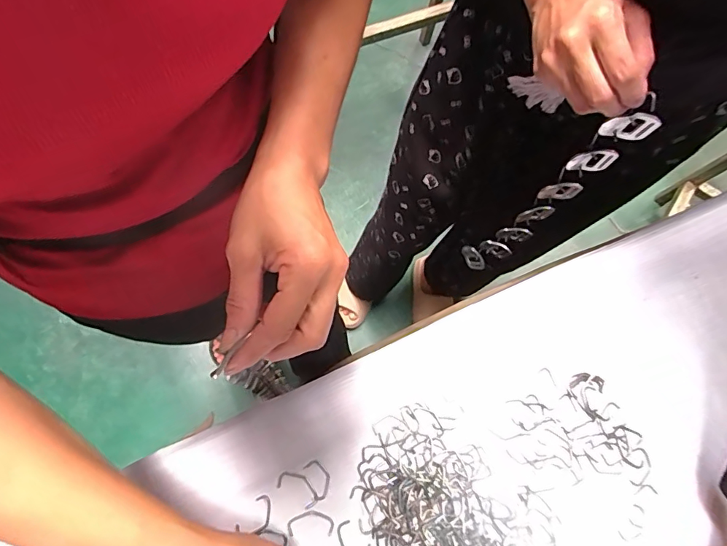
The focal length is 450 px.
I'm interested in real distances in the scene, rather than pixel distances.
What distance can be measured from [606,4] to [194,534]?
1.430 ft

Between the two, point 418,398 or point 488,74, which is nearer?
point 418,398

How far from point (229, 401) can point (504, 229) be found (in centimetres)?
85.7

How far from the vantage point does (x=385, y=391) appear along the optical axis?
1.377 ft

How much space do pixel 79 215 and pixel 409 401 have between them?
1.005ft

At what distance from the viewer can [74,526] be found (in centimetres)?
25.2

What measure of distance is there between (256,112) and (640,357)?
16.61 inches

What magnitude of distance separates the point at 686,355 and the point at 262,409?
16.42 inches

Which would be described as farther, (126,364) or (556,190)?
(126,364)

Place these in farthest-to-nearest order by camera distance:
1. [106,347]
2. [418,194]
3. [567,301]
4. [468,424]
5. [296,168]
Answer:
[106,347] > [418,194] > [567,301] > [468,424] > [296,168]

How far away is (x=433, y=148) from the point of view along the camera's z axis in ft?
2.04

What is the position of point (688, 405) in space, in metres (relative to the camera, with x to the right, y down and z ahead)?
(0.310, 0.127, 0.448)

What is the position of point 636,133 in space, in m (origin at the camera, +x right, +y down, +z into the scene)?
(0.216, -0.111, 0.370)

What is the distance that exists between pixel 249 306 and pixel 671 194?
4.992 ft

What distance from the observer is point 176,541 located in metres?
0.28

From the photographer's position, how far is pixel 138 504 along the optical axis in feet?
0.90

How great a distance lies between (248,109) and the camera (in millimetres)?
299

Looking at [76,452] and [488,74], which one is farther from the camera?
[488,74]

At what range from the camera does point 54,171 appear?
204 millimetres

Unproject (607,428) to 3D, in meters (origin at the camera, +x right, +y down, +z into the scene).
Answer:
(0.227, 0.145, 0.434)

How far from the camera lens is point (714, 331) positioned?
47.7 cm

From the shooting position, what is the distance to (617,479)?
1.385ft

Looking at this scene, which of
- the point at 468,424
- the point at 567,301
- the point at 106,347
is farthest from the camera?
the point at 106,347
